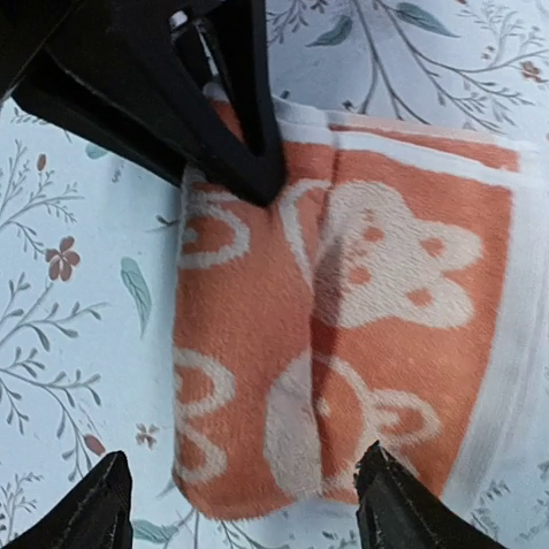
Tell me the sideways distance I'd have to cover to line up with the towel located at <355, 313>.
Right: 0.037 meters
What's the distance between the gripper's fingertips and the floral cloth located at <66, 327>?
0.099 meters
In the direction the gripper is pointing, how far off is the towel?
0.045 meters
